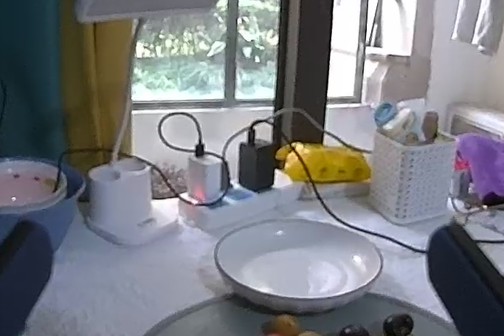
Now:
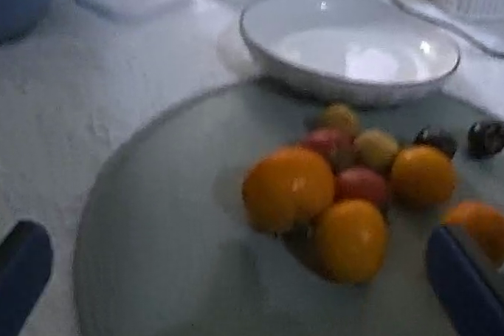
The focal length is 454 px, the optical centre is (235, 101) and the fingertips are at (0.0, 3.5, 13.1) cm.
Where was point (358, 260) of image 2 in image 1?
out of view
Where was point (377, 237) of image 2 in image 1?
out of view
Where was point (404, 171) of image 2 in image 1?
out of view
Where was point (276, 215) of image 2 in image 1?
out of view
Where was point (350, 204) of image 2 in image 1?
out of view
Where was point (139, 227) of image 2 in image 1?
out of view
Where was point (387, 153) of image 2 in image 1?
out of view
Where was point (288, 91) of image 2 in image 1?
[250, 305]
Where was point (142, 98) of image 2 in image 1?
[144, 312]
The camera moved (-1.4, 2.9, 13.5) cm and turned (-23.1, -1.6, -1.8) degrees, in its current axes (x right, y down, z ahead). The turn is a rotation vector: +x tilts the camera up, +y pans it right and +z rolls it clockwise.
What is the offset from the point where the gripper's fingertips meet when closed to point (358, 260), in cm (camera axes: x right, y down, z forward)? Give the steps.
Same point in image 1: out of view, so can't triangulate
Depth by eye ≈ 18.0 cm
Right of the camera ≈ 5.2 cm
Down from the camera ≈ 6.8 cm
Offset = (right, down, depth) - fingertips = (5.2, 6.8, 18.0) - (0.0, 3.5, 13.1) = (5.2, 3.3, 4.9) cm
Would closing now pinch that exact spot? no
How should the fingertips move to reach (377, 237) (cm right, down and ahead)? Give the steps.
Same point in image 1: out of view, so can't triangulate
Depth by eye ≈ 18.4 cm
Right of the camera ≈ 6.2 cm
Down from the camera ≈ 5.9 cm
Offset = (right, down, depth) - fingertips = (6.2, 5.9, 18.4) - (0.0, 3.5, 13.1) = (6.2, 2.4, 5.3) cm
Would closing now pinch that exact spot? no
